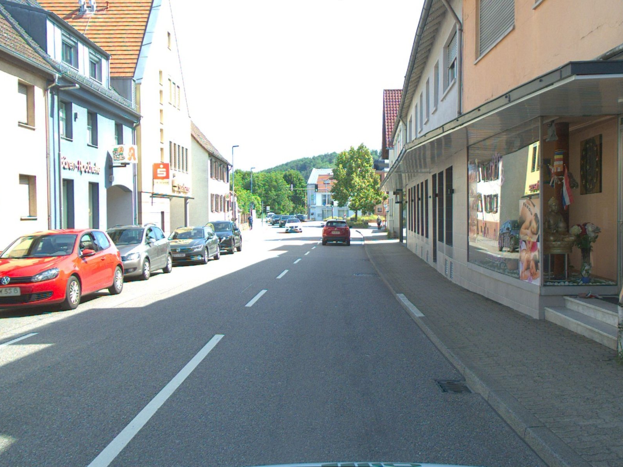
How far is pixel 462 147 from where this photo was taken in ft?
44.2

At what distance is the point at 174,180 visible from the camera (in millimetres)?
37160

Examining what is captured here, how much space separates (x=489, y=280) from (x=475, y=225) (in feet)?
4.21

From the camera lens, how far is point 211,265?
23686mm

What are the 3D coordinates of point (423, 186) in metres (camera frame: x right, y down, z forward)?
(4.39, -1.77, 24.53)

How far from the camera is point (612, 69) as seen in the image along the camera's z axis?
19.2 feet

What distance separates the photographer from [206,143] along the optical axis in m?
56.5

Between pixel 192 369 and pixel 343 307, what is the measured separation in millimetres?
5472

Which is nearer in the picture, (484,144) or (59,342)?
(59,342)

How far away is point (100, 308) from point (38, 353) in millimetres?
4382

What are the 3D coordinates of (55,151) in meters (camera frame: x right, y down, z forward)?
(-8.49, -2.60, 21.26)

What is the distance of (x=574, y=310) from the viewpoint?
852 centimetres

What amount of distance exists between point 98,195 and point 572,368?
2228cm

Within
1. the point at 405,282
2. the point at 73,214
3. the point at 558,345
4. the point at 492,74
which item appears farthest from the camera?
the point at 73,214

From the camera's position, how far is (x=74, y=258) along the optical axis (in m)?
12.5

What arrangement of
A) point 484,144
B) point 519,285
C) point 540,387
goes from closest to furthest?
point 540,387 < point 519,285 < point 484,144

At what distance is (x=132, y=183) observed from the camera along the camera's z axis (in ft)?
96.6

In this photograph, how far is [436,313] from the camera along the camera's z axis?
1031 centimetres

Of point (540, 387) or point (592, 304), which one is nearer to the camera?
point (540, 387)

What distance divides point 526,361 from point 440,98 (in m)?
12.6

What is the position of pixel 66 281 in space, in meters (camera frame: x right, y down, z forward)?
(-4.46, 0.84, 11.66)

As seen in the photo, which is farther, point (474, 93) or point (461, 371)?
point (474, 93)

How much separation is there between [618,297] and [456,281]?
8072 millimetres
